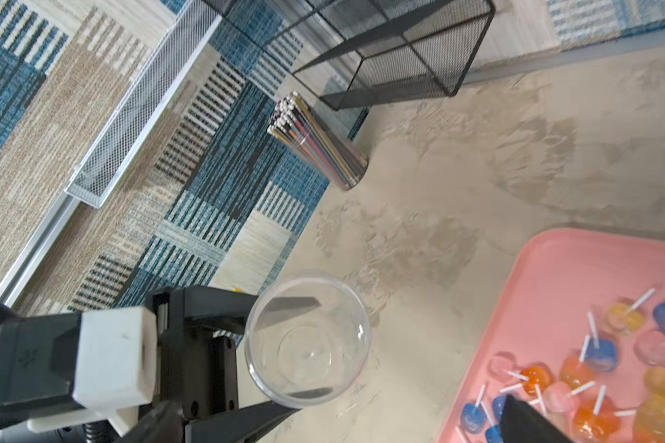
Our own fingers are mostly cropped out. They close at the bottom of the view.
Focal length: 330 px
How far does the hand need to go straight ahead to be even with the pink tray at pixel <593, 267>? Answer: Something like 18.6cm.
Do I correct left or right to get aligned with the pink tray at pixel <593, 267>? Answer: Confirmed: right.
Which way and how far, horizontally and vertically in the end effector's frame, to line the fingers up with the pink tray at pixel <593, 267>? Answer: Go 21.5cm to the right and 6.3cm down.
